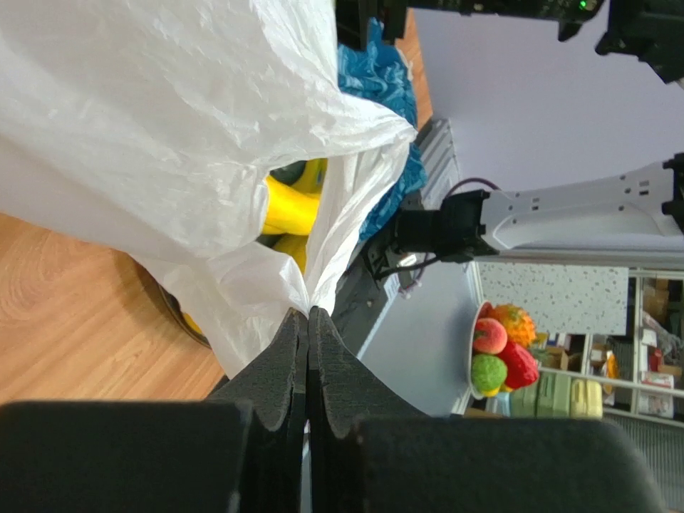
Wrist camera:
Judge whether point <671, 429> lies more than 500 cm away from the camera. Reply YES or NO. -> NO.
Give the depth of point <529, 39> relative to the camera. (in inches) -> 29.1 in.
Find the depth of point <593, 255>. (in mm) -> 895 mm.
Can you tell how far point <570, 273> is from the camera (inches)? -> 99.4 in.
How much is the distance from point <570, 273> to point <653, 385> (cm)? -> 211.4 cm.
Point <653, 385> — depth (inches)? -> 152.7 in.
